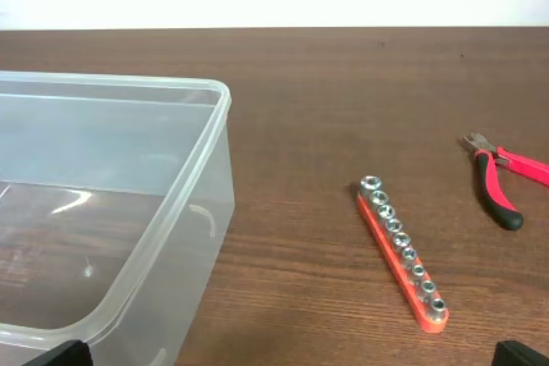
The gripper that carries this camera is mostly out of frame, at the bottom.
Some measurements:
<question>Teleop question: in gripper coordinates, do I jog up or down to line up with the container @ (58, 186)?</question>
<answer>down</answer>
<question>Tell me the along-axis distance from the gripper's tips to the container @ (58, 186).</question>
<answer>26.5 cm</answer>
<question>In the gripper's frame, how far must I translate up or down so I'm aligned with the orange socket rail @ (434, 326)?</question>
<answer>8.8 cm down</answer>
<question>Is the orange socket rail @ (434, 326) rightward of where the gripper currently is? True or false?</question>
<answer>true</answer>
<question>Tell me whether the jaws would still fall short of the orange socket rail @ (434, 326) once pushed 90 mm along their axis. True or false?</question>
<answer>true</answer>
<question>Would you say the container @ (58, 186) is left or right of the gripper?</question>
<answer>left</answer>
